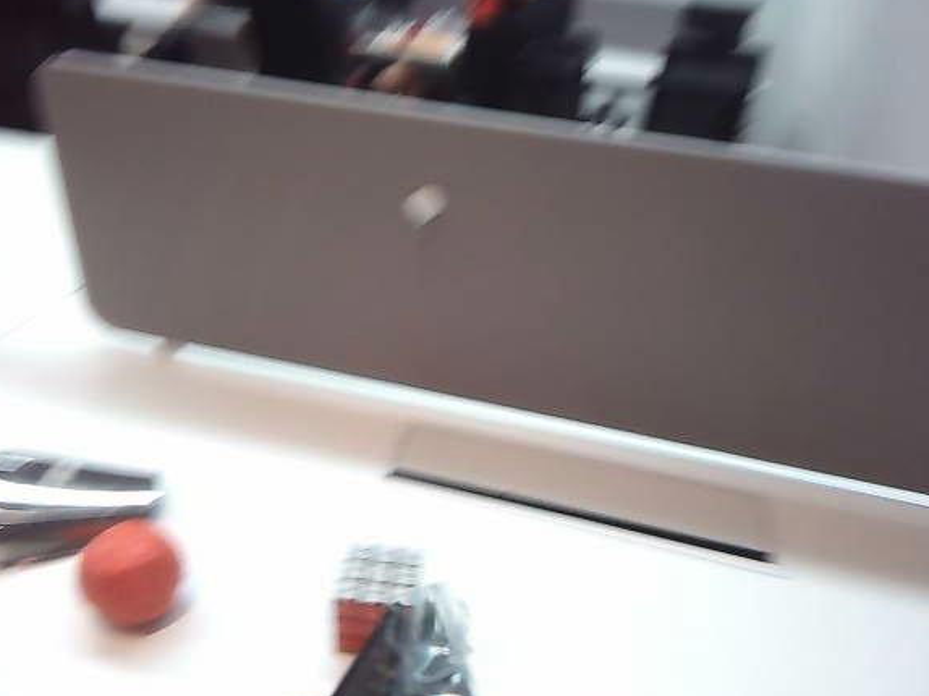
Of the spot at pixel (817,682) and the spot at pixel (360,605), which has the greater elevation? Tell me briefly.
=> It's the spot at pixel (360,605).
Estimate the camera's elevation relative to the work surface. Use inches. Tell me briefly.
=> It's 19.1 in up.
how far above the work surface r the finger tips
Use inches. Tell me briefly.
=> The drop is 16.1 in.
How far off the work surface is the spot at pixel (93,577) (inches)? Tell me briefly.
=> Its height is 2.3 in.
